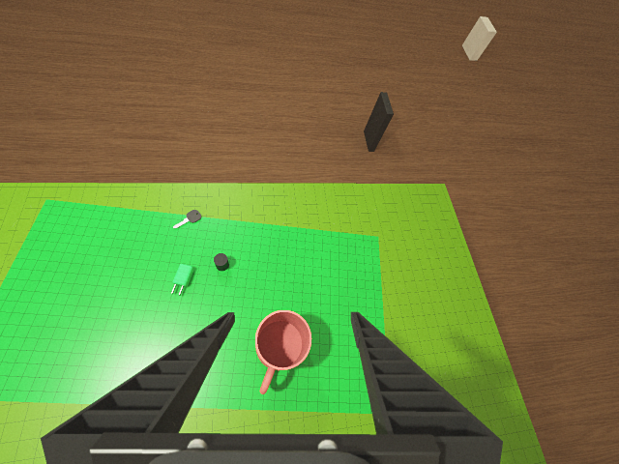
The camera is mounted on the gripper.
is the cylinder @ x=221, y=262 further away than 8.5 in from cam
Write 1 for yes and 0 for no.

1

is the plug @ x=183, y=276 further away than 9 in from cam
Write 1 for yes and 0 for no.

1

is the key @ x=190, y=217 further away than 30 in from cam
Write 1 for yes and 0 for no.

0

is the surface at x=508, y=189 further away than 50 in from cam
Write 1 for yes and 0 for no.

1

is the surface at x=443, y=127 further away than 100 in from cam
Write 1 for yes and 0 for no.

0

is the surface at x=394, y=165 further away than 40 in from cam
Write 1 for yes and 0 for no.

1

